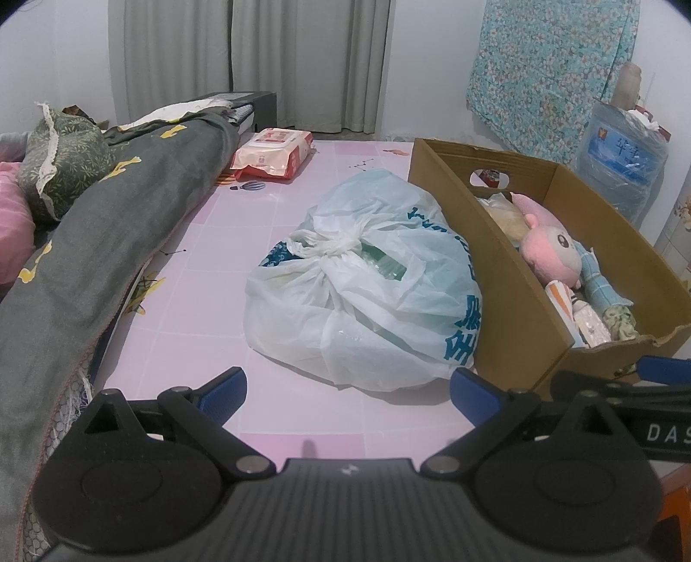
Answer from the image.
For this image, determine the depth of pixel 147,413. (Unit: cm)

7.6 centimetres

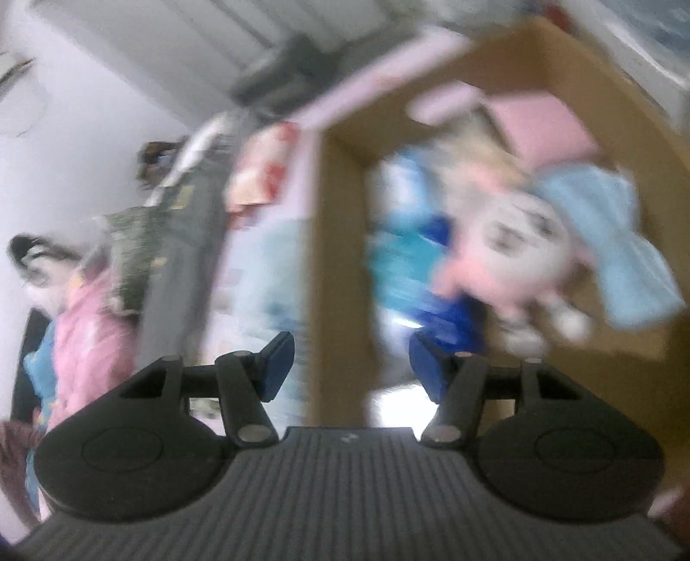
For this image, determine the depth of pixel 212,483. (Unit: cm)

4.2 centimetres

